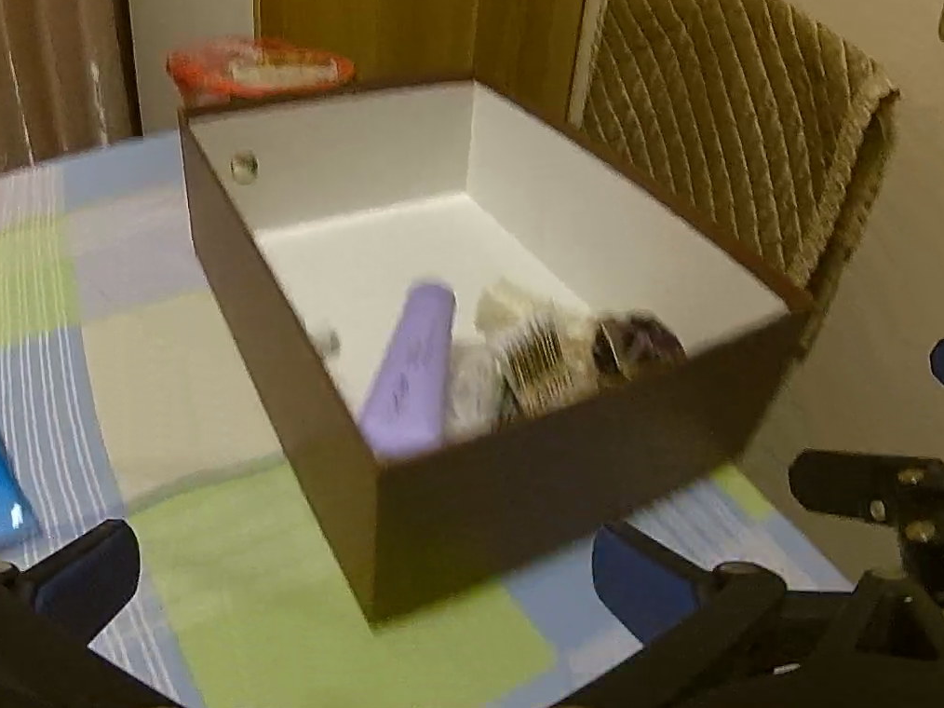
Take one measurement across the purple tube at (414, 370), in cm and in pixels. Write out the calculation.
True size: about 3.4 cm
Edges: (380, 367), (447, 373)
Size in pixels = sqrt((447 - 380)^2 + (373 - 367)^2) = 67 px
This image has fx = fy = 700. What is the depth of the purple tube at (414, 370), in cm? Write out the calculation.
Depth = focal length * true size / size in pixels = 700 * 3.4 / 67 = 35.5 cm
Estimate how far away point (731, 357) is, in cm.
27.2
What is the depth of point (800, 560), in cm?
30.7
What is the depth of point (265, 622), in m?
0.290
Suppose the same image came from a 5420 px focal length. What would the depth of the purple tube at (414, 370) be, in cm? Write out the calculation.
Depth = focal length * true size / size in pixels = 5420 * 3.4 / 67 = 275.0 cm
